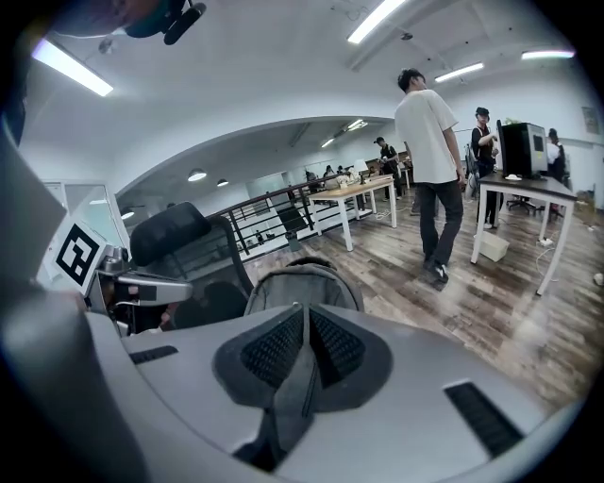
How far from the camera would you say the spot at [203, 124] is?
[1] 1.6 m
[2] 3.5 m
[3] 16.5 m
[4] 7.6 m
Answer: [1] 1.6 m
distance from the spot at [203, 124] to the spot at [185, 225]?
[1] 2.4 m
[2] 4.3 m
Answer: [1] 2.4 m
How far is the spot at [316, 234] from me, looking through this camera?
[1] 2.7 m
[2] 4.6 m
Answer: [1] 2.7 m
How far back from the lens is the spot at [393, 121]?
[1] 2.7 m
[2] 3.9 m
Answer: [1] 2.7 m
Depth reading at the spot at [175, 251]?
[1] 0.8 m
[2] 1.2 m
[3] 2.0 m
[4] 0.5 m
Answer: [4] 0.5 m
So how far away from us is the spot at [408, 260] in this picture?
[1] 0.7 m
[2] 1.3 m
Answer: [2] 1.3 m
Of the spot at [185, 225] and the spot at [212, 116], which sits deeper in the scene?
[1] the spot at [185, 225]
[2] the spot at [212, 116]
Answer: [2] the spot at [212, 116]
